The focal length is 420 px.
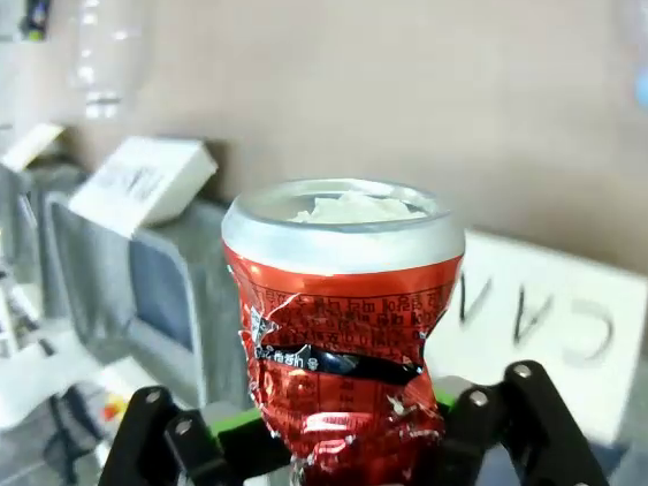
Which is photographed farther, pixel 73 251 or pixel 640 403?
pixel 73 251

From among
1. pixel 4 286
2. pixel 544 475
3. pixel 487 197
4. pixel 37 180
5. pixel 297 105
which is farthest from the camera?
pixel 4 286

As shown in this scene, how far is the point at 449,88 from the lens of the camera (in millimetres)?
250

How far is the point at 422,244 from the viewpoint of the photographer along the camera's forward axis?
3.50 inches

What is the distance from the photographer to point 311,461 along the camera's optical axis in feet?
0.30

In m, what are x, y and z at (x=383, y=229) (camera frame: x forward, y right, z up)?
(0.088, 0.013, 0.003)

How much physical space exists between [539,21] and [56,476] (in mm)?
3460

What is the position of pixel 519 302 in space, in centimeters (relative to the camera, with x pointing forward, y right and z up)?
(19.7, 9.9, -3.0)

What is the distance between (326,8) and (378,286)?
268mm

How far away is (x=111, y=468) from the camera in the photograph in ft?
0.28

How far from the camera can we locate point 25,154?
0.51 meters

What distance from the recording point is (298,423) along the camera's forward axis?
93 millimetres

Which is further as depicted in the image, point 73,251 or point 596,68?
point 73,251

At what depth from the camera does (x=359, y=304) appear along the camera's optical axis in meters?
0.09

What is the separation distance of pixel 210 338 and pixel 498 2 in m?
0.31

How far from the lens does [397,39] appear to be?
26.0cm

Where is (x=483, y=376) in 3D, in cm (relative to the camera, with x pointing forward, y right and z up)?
(17.6, 7.3, -6.0)

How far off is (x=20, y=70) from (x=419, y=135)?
83.3 centimetres

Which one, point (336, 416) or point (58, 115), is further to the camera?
point (58, 115)

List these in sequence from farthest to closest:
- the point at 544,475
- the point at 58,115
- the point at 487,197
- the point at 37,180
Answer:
the point at 58,115 → the point at 37,180 → the point at 487,197 → the point at 544,475

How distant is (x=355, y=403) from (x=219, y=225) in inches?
10.18

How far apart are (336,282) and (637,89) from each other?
22.6 centimetres

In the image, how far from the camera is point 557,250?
0.772 feet
